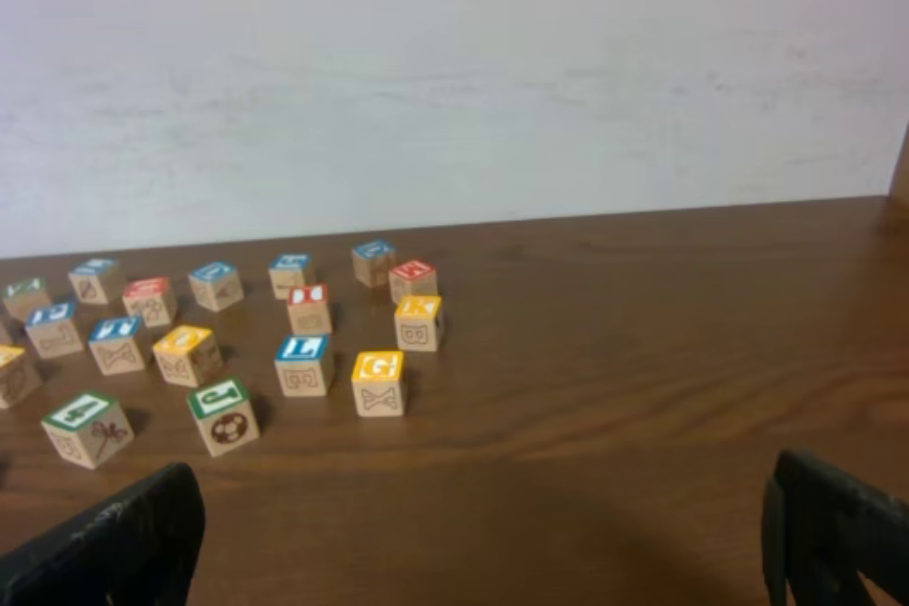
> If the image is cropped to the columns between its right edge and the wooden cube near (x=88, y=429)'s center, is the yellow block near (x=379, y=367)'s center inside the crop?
Yes
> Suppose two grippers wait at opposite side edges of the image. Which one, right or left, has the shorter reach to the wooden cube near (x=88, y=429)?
Left
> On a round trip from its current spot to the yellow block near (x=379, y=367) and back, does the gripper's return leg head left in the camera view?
No
